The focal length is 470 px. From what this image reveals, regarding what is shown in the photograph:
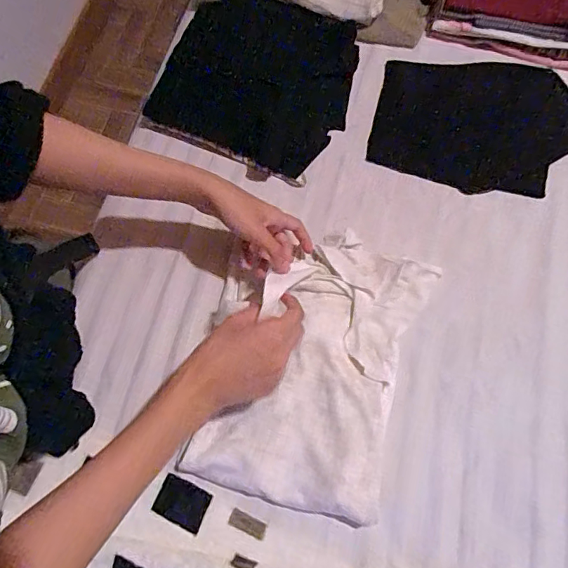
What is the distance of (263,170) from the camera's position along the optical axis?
58.7 centimetres

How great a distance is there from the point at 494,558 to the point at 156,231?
1.582 ft

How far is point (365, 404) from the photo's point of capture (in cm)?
50.2

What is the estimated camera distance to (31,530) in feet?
1.001

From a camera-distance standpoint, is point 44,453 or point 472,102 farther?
point 472,102

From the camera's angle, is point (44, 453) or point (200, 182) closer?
point (200, 182)

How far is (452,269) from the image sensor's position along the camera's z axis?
0.558 meters

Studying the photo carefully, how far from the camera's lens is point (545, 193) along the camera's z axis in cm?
58.0

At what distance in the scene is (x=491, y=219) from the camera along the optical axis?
0.576 m

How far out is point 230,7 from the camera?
0.618 m

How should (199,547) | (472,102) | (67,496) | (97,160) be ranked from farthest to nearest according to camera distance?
(472,102)
(199,547)
(97,160)
(67,496)

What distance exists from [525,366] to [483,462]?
114 mm

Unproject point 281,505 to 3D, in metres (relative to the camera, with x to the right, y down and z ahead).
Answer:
(-0.003, 0.212, 0.495)

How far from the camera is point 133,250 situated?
0.556 metres

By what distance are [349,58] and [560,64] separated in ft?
0.932

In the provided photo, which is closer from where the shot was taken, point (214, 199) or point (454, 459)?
point (214, 199)

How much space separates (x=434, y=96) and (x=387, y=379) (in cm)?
37.1

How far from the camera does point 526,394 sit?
0.545 m

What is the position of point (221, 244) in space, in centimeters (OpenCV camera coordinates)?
(-7.5, -5.0, 55.6)

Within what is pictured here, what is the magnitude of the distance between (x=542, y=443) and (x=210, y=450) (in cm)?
34.7

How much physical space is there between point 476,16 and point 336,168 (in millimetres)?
284

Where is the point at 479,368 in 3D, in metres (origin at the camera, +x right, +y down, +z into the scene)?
(0.217, 0.089, 0.548)

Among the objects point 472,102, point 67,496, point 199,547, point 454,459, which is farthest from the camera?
point 472,102
